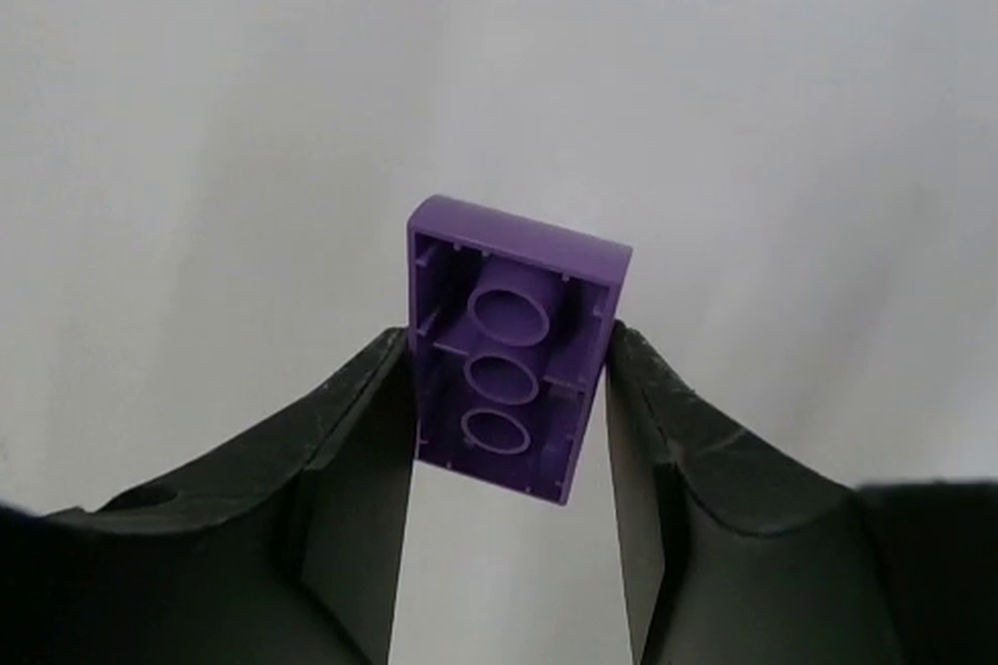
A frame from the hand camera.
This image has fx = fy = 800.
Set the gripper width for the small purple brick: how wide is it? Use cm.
3.1 centimetres
